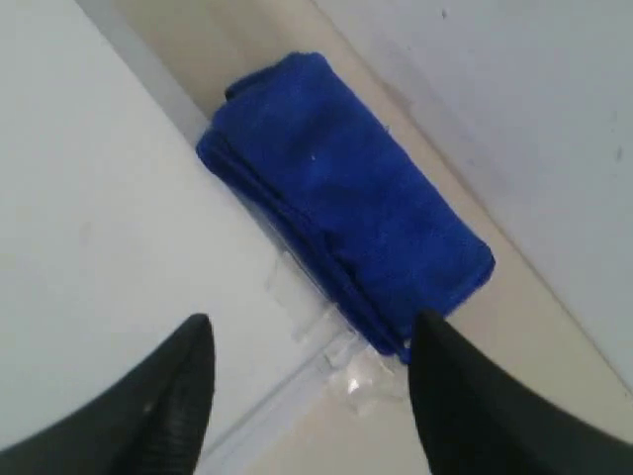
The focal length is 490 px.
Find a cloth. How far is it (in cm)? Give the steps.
Location: (341, 203)
Edge pixels: (237, 81), (449, 312)
Size in pixels = √((449 − 237)² + (312 − 81)²) = 314 px
Actual size ≈ 14.3 cm
Distance = focal length × actual size ÷ size in pixels = 490 × 14.3 ÷ 314 = 22.3 cm
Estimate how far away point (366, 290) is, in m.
0.218
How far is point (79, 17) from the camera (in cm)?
24.4
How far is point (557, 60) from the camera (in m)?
0.197
